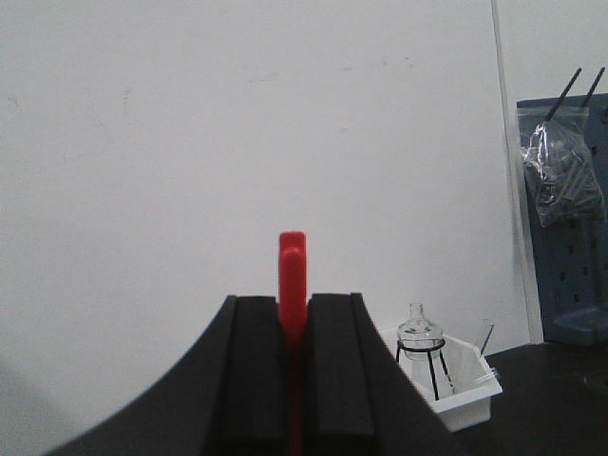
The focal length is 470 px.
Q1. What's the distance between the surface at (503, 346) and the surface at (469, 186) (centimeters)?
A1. 36.7 centimeters

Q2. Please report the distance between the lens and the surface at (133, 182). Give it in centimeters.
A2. 80.4 centimeters

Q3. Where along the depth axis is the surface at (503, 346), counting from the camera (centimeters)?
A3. 105.9 centimeters

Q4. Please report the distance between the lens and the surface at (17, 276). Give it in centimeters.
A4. 74.6 centimeters

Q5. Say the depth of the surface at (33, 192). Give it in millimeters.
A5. 756 millimeters

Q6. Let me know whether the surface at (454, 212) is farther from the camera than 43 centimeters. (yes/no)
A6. Yes

